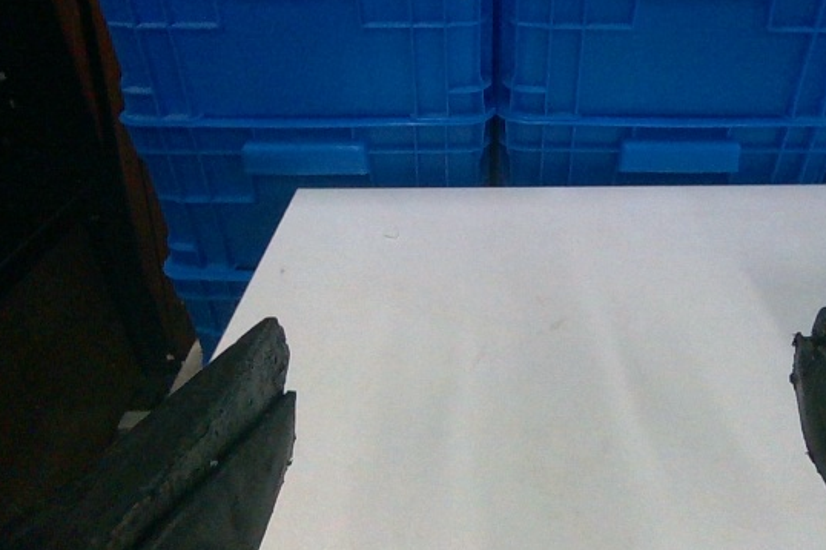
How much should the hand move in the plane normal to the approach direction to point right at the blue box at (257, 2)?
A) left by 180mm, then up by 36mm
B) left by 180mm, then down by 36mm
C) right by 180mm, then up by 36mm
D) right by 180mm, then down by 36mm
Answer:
B) left by 180mm, then down by 36mm
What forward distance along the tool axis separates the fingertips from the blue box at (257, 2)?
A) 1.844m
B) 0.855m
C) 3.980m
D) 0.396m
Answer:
D) 0.396m
